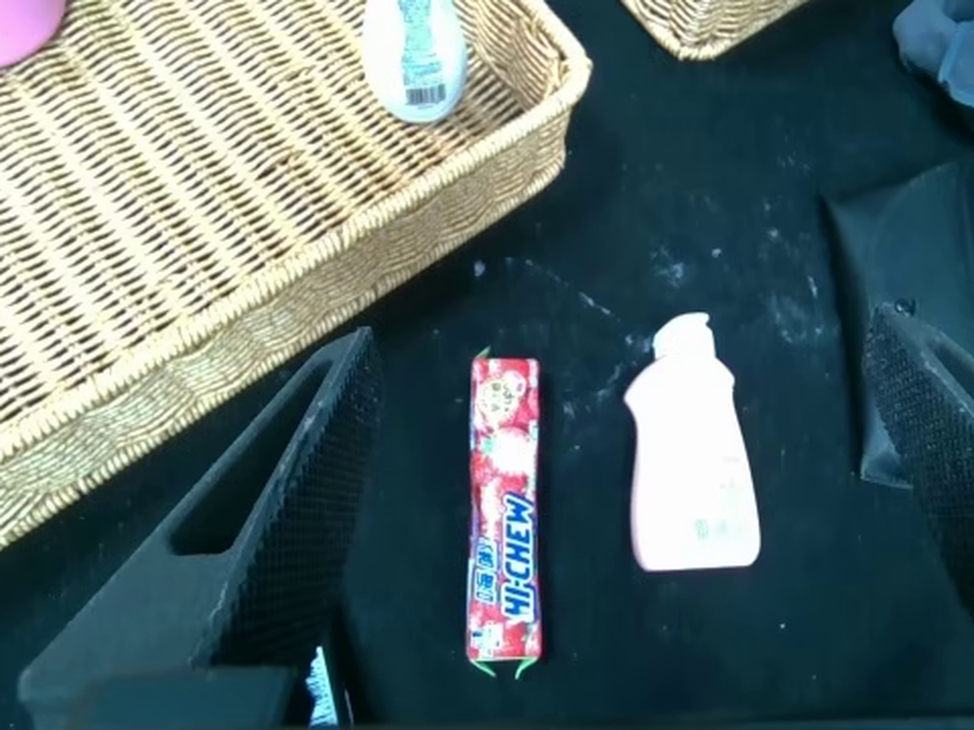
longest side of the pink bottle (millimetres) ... 115
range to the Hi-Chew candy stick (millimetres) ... 274
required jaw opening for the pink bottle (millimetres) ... 47
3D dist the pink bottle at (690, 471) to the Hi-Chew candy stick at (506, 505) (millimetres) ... 80
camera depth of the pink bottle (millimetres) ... 280
